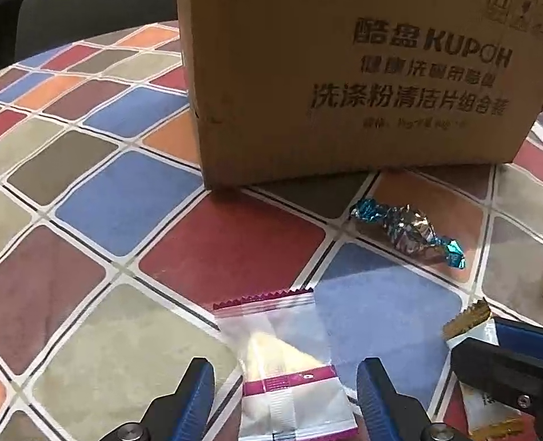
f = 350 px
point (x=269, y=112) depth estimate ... 156 millimetres
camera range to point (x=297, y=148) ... 176 millimetres
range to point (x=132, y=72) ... 312 millimetres
